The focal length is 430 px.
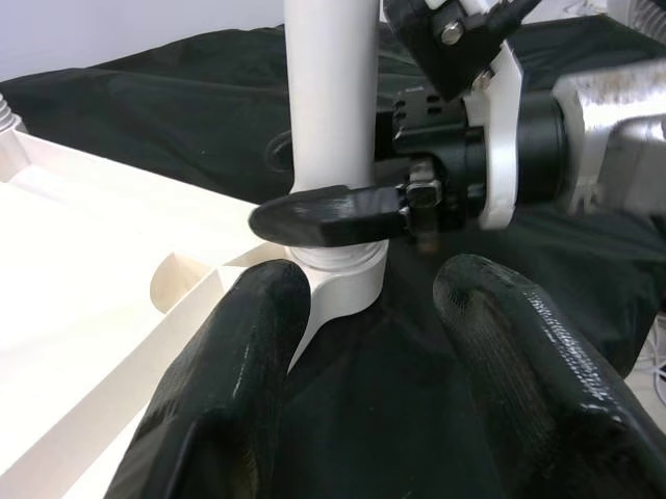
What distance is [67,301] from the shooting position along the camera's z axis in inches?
8.89

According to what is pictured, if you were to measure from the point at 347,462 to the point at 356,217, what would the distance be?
0.358ft

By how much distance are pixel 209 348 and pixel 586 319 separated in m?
0.244

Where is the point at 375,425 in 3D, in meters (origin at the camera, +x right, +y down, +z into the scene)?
(0.019, 0.084, 0.199)

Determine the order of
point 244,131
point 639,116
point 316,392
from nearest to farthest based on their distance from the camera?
1. point 639,116
2. point 316,392
3. point 244,131

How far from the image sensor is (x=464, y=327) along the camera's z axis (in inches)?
3.30

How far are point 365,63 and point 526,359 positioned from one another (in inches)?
5.50

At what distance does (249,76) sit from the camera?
0.527m

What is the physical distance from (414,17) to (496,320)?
0.100 m

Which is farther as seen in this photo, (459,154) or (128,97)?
(128,97)

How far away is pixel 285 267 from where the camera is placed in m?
0.094

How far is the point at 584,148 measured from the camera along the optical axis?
151 millimetres

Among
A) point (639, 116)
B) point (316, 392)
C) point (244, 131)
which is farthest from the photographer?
point (244, 131)

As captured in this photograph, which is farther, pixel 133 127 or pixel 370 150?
pixel 133 127

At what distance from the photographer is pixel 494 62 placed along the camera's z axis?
14.0 cm

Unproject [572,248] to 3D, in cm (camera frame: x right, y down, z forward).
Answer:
(15.7, 0.1, 27.9)

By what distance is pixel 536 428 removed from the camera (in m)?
0.060

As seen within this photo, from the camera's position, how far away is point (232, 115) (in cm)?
44.6

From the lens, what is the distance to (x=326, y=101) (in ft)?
0.567

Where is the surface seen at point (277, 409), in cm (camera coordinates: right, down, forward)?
(-1.0, 2.7, 7.2)

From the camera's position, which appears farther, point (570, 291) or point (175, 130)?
point (175, 130)

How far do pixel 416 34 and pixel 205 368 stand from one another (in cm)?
11.7

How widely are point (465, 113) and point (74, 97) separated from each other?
1.469ft
